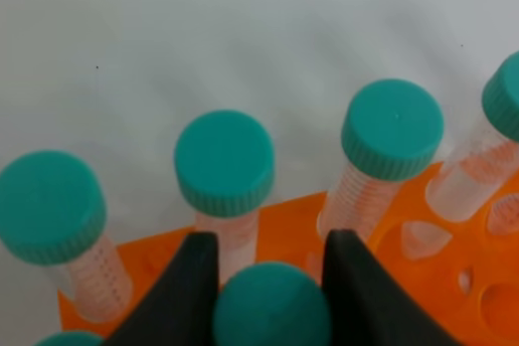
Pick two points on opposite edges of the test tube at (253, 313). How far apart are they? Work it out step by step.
True size ≈ 1.9 cm
Edges: (213, 313), (328, 313)
Apparent size = 328 − 213 = 115 px
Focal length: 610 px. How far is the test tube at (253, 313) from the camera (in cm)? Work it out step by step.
Depth = focal length × true size ÷ apparent size = 610 × 1.9 ÷ 115 = 10.1 cm
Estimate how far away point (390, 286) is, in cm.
9.8
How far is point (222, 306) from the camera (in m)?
0.101
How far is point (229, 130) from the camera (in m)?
0.120
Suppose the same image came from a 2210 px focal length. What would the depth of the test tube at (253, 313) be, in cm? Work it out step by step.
Depth = focal length × true size ÷ apparent size = 2210 × 1.9 ÷ 115 = 36.5 cm
